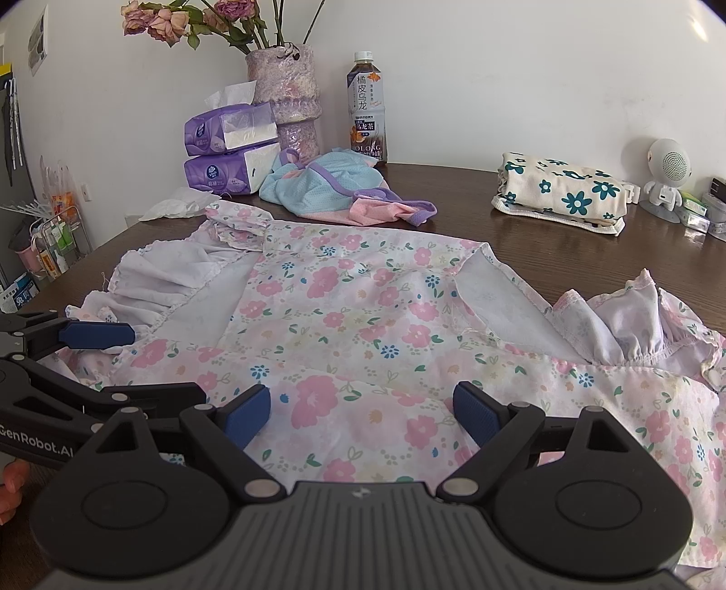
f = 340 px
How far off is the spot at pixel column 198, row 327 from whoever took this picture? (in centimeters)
22.1 cm
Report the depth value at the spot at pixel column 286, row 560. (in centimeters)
3.6 cm
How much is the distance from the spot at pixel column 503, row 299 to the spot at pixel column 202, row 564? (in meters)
0.227 m
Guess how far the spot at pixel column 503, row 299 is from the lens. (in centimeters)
22.1 cm
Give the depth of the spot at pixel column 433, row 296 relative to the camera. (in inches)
8.8 in
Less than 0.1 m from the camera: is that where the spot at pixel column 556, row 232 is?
nope
